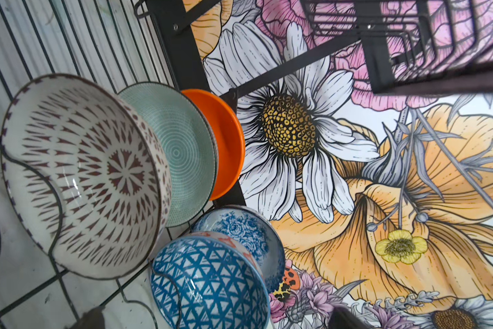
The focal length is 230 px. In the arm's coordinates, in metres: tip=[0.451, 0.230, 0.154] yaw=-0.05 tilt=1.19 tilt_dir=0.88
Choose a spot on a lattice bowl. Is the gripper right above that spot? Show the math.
Lattice bowl: pixel (85, 175)
Where the gripper would land: (57, 307)
Error right in the picture ≈ -0.008 m (as if seen from straight overhead; perspective puts the point's pixel right of the landing spot)
Error up in the picture ≈ 0.089 m
Picture right, in the arm's axes = (cos(yaw), sin(yaw)) = (cos(-0.05), sin(-0.05)) = (0.999, -0.050)
Picture up, in the arm's axes = (-sin(yaw), cos(yaw)) = (0.050, 0.999)
Move = error right · picture right + error up · picture up = -0.008 · (0.999, -0.050) + 0.089 · (0.050, 0.999) = (-0.004, 0.089) m
New position = tip + move = (0.451, 0.230) + (-0.004, 0.089) = (0.447, 0.319) m
Length of the move = √((-0.004)² + 0.089²) = 0.089 m
Lined up (within 0.02 m)? 0.089 ≥ 0.02, so no
